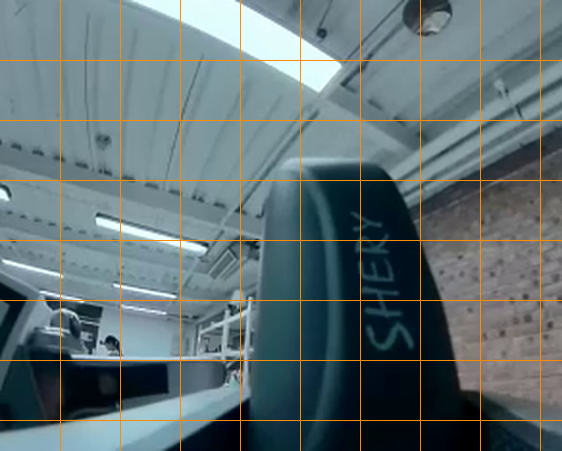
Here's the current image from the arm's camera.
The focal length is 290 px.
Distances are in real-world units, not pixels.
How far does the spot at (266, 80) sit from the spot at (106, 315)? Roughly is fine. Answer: 5.0 metres.
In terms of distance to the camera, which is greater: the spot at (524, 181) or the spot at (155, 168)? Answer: The spot at (155, 168).
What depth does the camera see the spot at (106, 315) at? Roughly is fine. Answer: 4.9 metres.
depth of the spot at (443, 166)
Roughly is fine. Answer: 1.6 metres.
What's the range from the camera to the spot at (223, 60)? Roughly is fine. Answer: 1.5 metres.
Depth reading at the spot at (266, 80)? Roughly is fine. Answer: 1.7 metres.
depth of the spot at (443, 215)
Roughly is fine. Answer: 1.8 metres.
